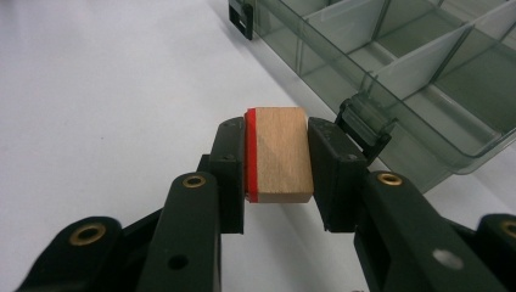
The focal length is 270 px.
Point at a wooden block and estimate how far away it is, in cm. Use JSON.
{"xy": [278, 168], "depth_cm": 9.4}
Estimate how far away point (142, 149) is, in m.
0.148
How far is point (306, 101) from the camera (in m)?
0.159
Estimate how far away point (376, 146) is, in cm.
11.7
